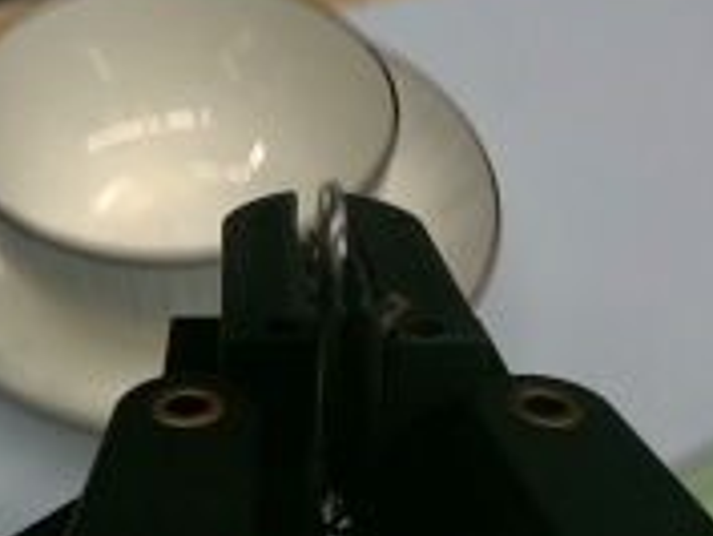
camera range to the spot at (x=686, y=199): 32.1 cm.
farther from camera (the spot at (x=304, y=509) vs the spot at (x=642, y=384)): The spot at (x=642, y=384).
greater camera distance (the spot at (x=505, y=497), the spot at (x=416, y=50)): The spot at (x=416, y=50).
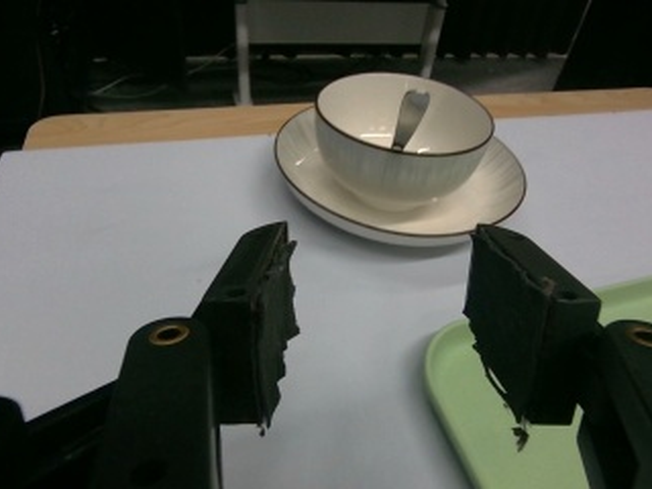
camera range to the spot at (x=133, y=47): 169.2 cm.
farther from camera (the spot at (x=276, y=49) vs the spot at (x=129, y=318)): The spot at (x=276, y=49).
greater camera distance (the spot at (x=447, y=192), the spot at (x=524, y=408)): The spot at (x=447, y=192).
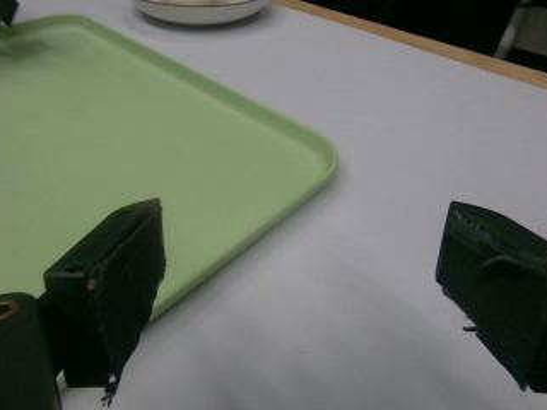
camera range to the spot at (x=342, y=272): 19.1 cm.
farther from camera (the spot at (x=385, y=69) vs the spot at (x=435, y=284)): The spot at (x=385, y=69).
greater camera distance (the spot at (x=358, y=93), the spot at (x=130, y=289)): The spot at (x=358, y=93).
